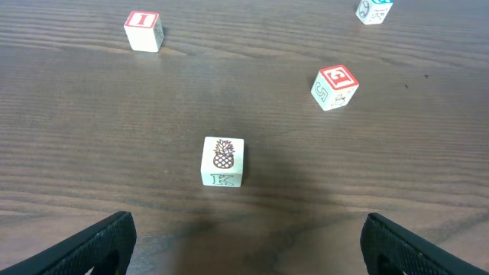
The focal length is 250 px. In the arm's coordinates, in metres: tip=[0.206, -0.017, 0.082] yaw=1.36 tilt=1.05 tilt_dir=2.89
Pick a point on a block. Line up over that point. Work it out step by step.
Block: at (143, 27)
Spot straight below the gripper: (233, 260)
Gap right in the image ≈ -0.105 m
Gap up in the image ≈ 0.215 m
Image right, in the arm's axes = (cos(yaw), sin(yaw)) = (cos(1.36), sin(1.36)) = (0.209, 0.978)
Image up, in the arm's axes = (-sin(yaw), cos(yaw)) = (-0.978, 0.209)
Move = gap right * image right + gap up * image up = -0.105 * (0.209, 0.978) + 0.215 * (-0.978, 0.209) = (-0.232, -0.058) m
Goal = tip + move = (0.206, -0.017) + (-0.232, -0.058) = (-0.026, -0.075) m
Distance to move = sqrt((-0.232)^2 + (-0.058)^2) = 0.239 m
Lined up before the move (within 0.02 m)? 0.239 >= 0.02, so no
